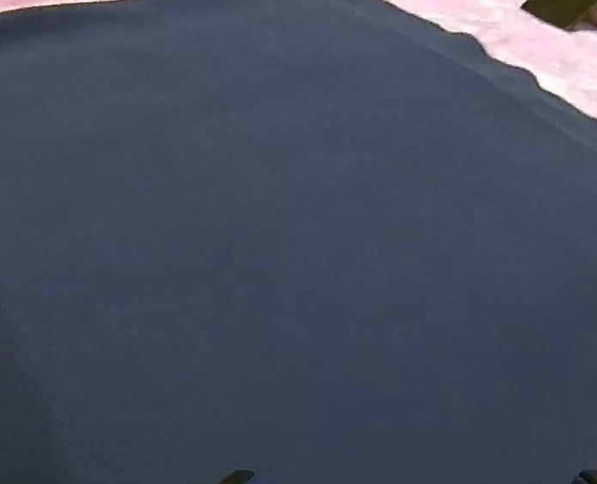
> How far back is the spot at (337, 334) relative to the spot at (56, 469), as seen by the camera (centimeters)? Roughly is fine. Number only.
7
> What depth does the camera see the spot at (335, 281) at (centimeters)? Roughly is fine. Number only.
24
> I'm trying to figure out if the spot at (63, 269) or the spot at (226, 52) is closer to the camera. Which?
spot at (63, 269)
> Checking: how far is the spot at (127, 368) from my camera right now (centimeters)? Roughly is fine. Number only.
18
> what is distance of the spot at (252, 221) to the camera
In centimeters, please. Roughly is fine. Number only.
26
